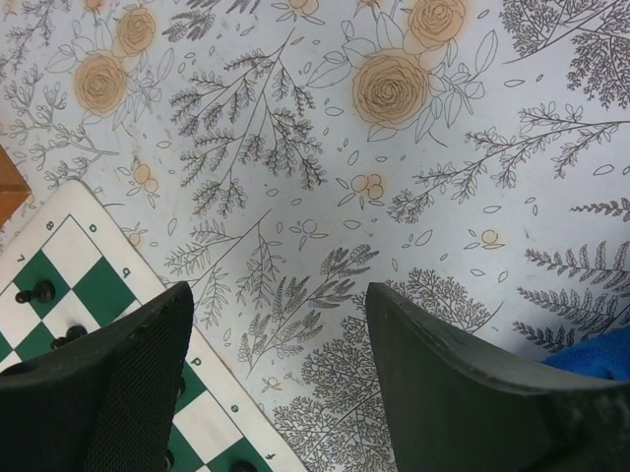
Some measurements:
Estimate the distance between the camera and pixel (219, 124).
Answer: The z-distance from the camera to pixel (219, 124) is 24.9 centimeters.
how far is it pixel (219, 124) to pixel (145, 165)
Answer: The estimated distance from pixel (145, 165) to pixel (219, 124) is 5.6 centimeters.
camera to pixel (427, 162) distance pls
Answer: Seen from the camera, pixel (427, 162) lies at a depth of 22.7 centimeters.
Less than 10 centimeters between the lens and pixel (399, 88)?
Answer: No
What's the length of the vector from pixel (399, 88) to pixel (282, 247)?
Answer: Pixel (399, 88) and pixel (282, 247) are 10.7 centimeters apart.
